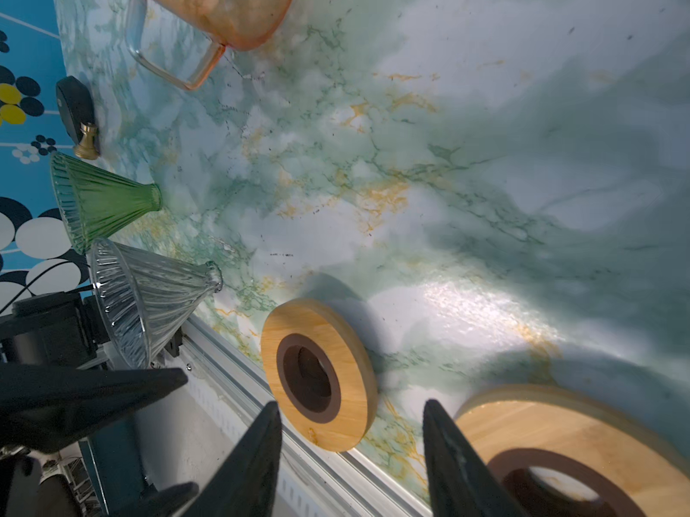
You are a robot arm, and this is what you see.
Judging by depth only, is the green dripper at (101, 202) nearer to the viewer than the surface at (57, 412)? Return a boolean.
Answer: False
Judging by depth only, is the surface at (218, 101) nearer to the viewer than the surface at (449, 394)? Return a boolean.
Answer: False
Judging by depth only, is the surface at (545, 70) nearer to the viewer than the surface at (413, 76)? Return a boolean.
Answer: True
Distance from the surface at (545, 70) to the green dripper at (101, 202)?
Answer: Around 14.1 in.
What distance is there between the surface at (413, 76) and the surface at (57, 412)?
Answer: Around 9.0 in.
